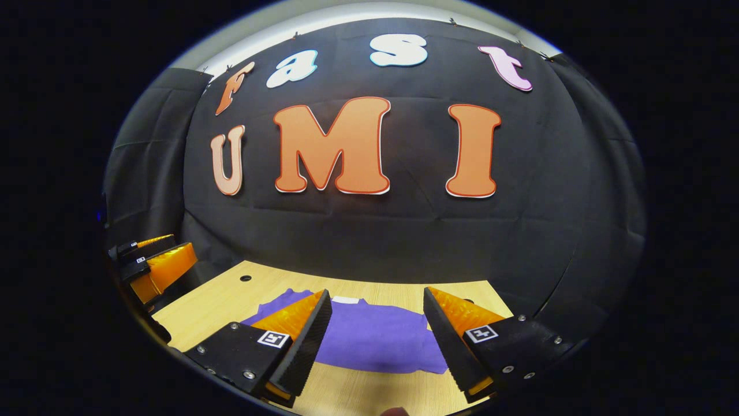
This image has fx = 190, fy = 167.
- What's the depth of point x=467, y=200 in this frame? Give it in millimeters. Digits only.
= 470
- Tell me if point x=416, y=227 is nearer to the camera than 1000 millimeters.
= Yep
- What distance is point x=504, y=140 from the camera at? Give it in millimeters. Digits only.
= 379
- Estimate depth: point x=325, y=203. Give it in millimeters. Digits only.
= 518
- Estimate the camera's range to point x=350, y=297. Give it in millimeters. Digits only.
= 555
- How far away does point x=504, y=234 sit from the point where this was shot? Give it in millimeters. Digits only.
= 498
